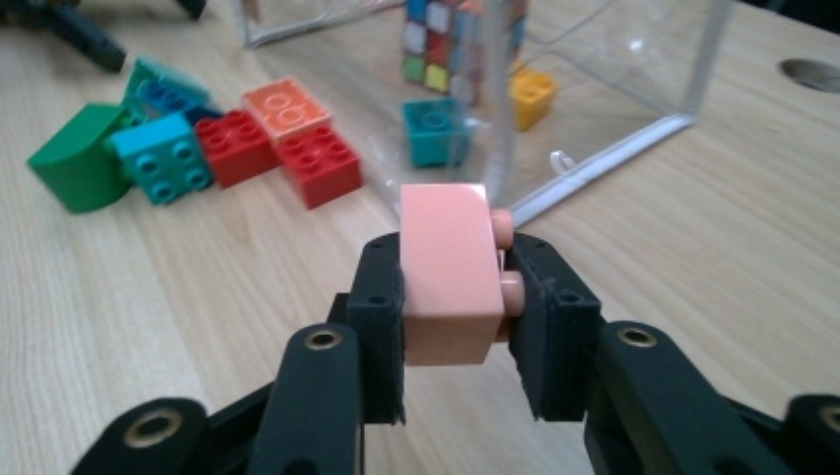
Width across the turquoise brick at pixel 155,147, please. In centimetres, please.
I'd put it at 3.2 centimetres.
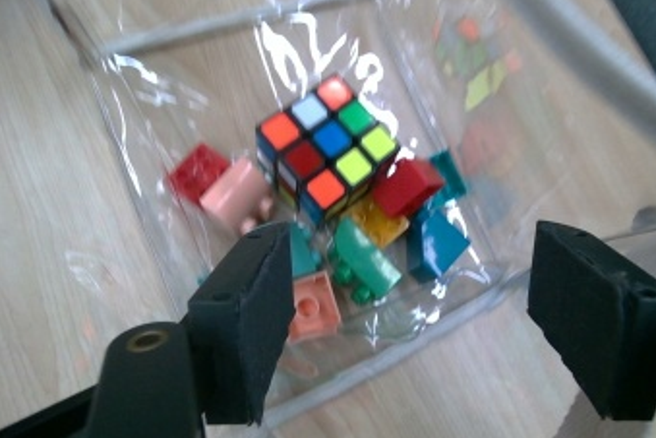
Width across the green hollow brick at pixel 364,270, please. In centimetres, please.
I'd put it at 2.8 centimetres.
